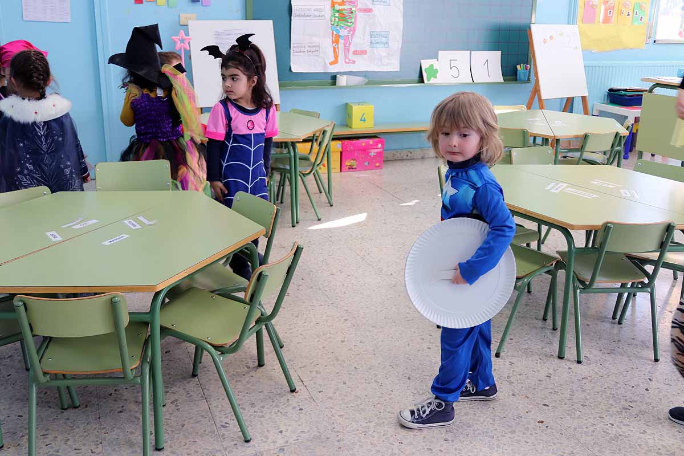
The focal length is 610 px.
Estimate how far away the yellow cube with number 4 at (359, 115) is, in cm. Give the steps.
Edge pixels: (346, 115), (373, 115)
Physical span: about 28.5 cm
Apparent span = 373 - 346 = 27 px
Distance from the camera = focal length * physical span / apparent span = 610 * 28.5 / 27 = 643.9 cm
